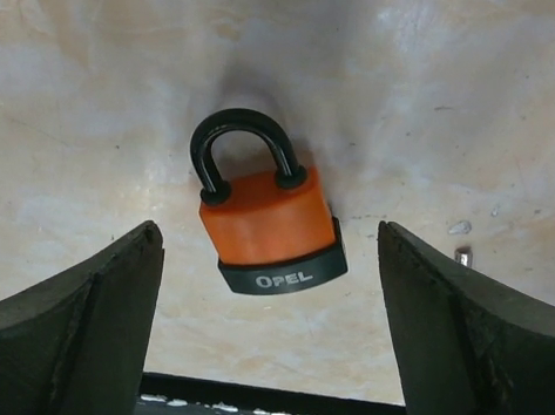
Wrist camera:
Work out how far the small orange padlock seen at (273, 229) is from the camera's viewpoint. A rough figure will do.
15 centimetres or so.
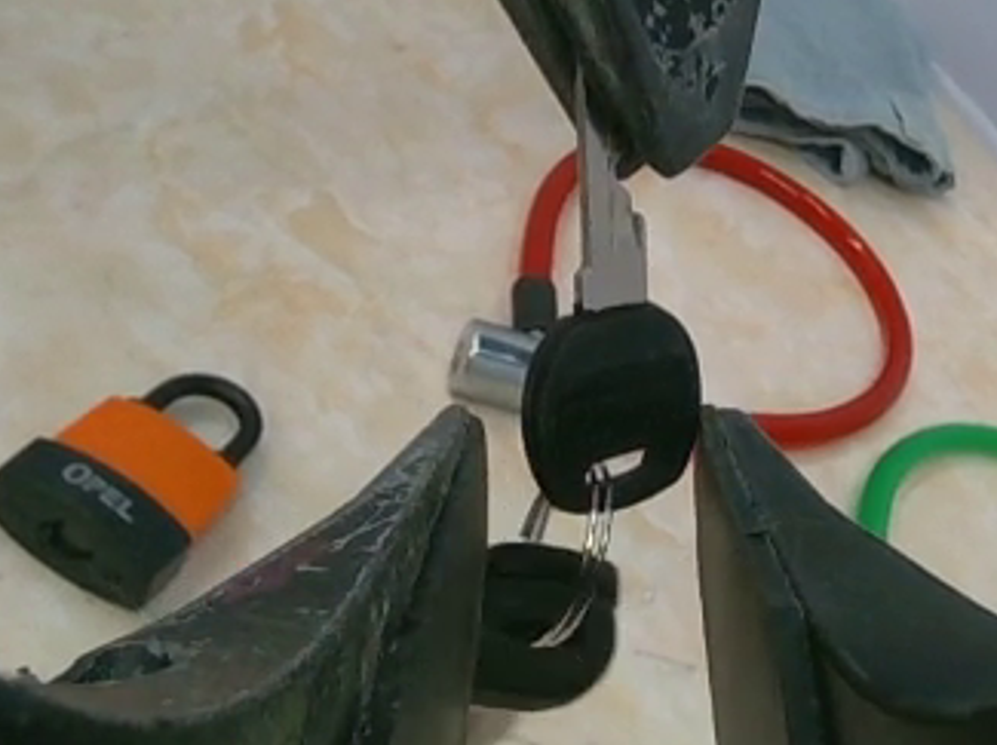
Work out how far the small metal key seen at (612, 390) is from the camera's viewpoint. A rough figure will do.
13 centimetres or so.
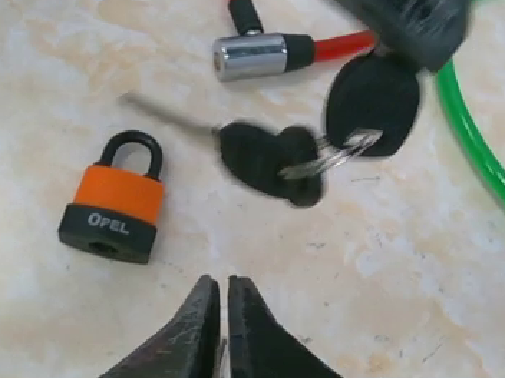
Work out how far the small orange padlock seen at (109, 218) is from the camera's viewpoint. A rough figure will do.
27 centimetres or so.
